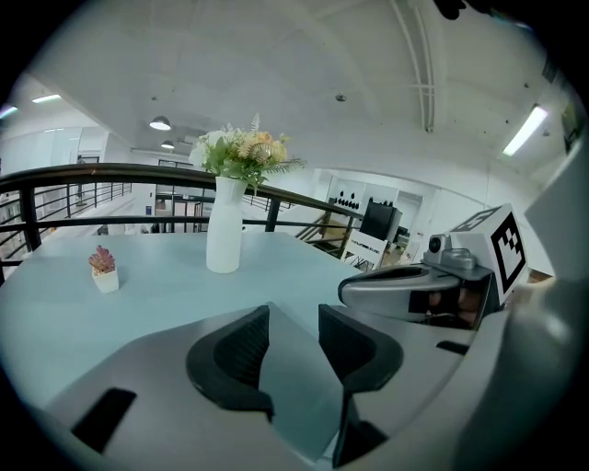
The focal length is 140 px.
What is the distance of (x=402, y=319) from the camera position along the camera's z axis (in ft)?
0.300

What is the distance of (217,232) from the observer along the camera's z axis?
306mm

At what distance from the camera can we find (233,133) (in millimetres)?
227

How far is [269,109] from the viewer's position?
3057 mm

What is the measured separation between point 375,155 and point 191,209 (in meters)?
7.016

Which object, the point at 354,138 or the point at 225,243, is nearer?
the point at 225,243

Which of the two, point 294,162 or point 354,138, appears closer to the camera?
point 294,162

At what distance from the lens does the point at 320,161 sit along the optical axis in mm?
4087

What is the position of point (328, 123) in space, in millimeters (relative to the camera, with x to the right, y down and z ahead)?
(965, -3330, 3374)

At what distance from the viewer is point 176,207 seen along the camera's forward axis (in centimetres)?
473.5

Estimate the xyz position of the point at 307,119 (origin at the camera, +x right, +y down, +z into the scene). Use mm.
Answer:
(357, -3352, 3255)

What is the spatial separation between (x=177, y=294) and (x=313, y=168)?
513.6cm

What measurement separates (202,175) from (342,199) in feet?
18.908

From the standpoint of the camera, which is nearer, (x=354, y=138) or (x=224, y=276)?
(x=224, y=276)

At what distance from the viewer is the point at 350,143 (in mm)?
3322

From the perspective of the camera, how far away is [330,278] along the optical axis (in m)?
0.471

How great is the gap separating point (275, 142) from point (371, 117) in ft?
13.823
